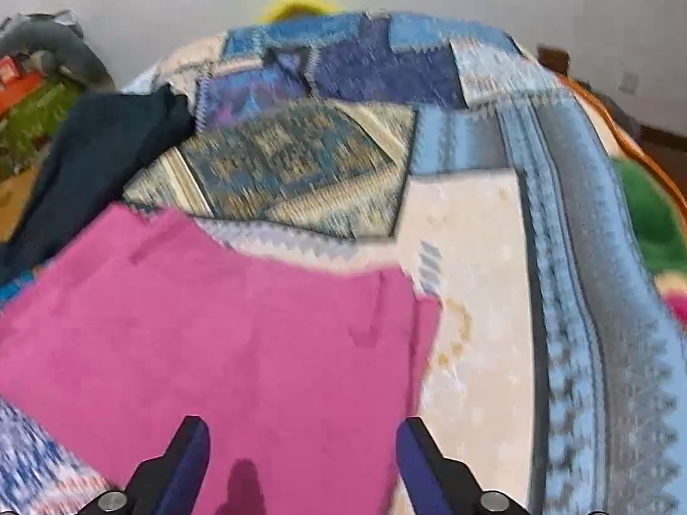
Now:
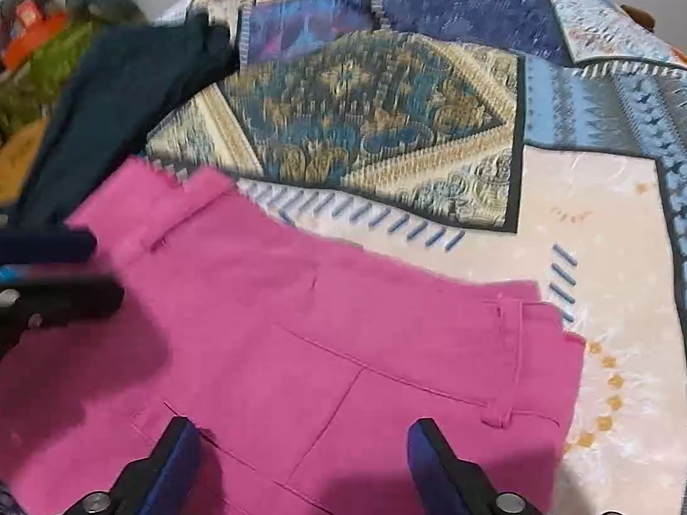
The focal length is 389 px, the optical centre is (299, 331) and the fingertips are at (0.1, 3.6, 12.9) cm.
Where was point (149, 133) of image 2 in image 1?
[125, 185]
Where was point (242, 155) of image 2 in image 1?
[196, 201]
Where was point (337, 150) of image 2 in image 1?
[264, 193]
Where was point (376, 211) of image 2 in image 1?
[291, 234]
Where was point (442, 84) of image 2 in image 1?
[347, 139]
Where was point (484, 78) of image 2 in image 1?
[381, 131]
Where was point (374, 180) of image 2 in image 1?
[291, 213]
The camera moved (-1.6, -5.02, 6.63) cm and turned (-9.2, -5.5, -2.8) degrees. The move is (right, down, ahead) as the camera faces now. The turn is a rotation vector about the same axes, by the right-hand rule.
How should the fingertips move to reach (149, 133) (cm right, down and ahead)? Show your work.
Same point in image 1: (125, 185)
Lens distortion: too large to triangulate
Depth by eye ~ 24.9 cm
Right of the camera ~ -11.3 cm
Down from the camera ~ -14.9 cm
From the fingertips = (right, down, depth) - fingertips = (-11.3, -14.9, 24.9) - (0.1, 3.6, 12.9) = (-11.4, -18.5, 12.0) cm
Between the fingers? no
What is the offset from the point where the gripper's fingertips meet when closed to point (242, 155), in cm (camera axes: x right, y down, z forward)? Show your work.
Same point in image 1: (196, 201)
Lens distortion: too large to triangulate
Depth by eye ~ 22.4 cm
Right of the camera ~ -3.6 cm
Down from the camera ~ -11.1 cm
From the fingertips = (right, down, depth) - fingertips = (-3.6, -11.1, 22.4) - (0.1, 3.6, 12.9) = (-3.7, -14.7, 9.5) cm
Between the fingers? no
